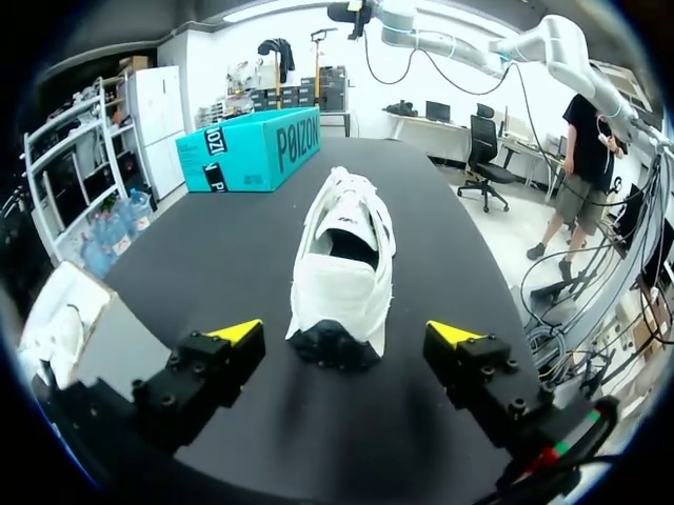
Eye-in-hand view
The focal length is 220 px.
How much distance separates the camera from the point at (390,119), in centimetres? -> Approximately 265.2 centimetres.
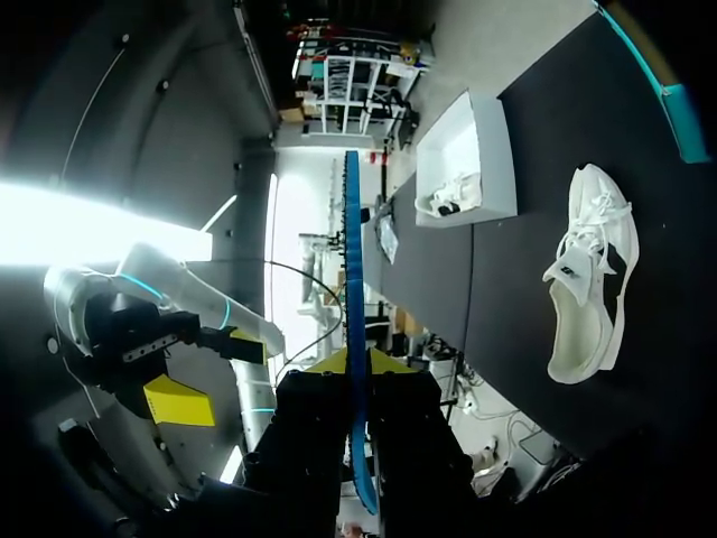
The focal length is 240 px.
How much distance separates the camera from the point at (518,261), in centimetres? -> Approximately 40.9 centimetres.
